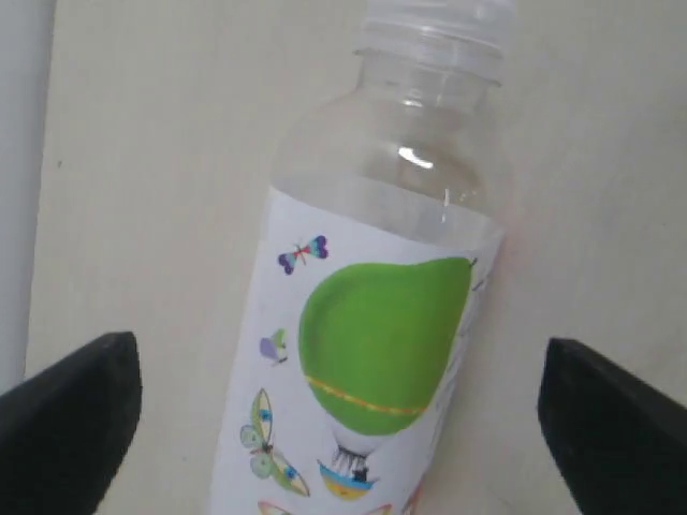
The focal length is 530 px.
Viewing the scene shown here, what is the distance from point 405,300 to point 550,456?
0.090m

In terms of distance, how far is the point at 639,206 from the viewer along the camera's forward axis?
15.2cm

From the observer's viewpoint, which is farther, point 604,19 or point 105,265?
point 105,265

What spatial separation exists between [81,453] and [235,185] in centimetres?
14.0

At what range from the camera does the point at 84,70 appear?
0.258m

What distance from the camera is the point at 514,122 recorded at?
0.540ft

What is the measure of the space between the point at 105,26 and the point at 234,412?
190 mm

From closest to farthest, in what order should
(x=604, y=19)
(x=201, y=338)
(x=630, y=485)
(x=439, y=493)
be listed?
(x=630, y=485), (x=604, y=19), (x=439, y=493), (x=201, y=338)

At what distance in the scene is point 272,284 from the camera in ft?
0.467

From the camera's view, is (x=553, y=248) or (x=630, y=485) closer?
(x=630, y=485)

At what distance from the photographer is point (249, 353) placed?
15.0 centimetres

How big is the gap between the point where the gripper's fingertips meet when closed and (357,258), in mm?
28

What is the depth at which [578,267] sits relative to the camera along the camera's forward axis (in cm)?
16.2

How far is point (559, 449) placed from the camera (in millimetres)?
111

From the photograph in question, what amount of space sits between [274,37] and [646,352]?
166 mm

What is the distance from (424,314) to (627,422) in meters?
0.051

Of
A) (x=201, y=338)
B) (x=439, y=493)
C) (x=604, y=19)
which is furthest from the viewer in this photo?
(x=201, y=338)

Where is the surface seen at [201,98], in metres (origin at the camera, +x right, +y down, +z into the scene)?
(-0.059, -0.057, 0.224)

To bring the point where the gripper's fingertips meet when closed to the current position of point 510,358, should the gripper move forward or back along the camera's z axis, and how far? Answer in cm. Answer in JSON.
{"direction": "forward", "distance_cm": 5.7}

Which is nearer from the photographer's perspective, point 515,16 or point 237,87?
point 515,16

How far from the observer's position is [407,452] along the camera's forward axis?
0.463ft

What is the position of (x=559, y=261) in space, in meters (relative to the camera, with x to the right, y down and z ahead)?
(0.068, 0.009, 0.165)

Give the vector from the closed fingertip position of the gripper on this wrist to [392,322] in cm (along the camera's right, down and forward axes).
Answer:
(1.1, -1.0, 1.2)

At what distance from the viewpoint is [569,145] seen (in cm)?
15.8

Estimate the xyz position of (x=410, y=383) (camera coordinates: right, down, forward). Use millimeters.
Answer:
(17, 38, 134)

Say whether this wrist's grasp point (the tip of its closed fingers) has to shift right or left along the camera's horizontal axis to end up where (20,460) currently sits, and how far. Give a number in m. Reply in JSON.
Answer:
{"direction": "left", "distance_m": 0.048}

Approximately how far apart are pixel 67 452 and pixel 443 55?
0.145 m
